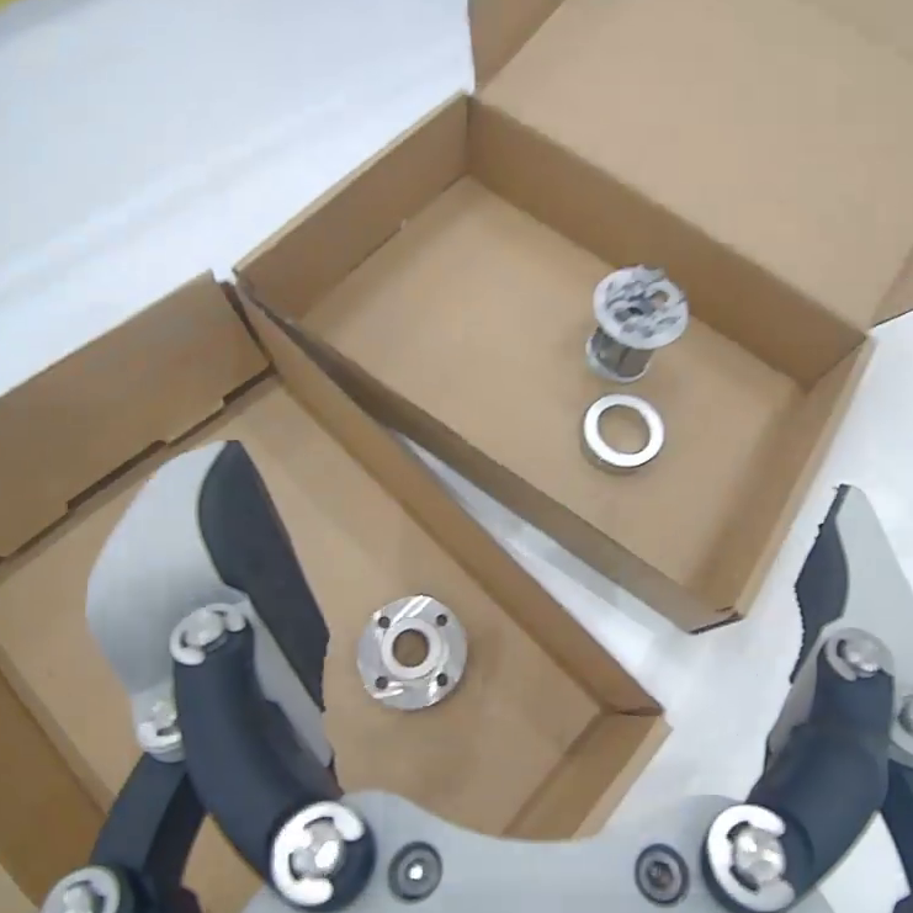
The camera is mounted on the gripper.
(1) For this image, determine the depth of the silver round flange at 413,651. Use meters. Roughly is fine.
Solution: The silver round flange at 413,651 sits 0.31 m from the camera.
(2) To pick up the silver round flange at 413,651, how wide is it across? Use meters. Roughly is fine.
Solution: The real-world width of the silver round flange at 413,651 is close to 0.06 m.
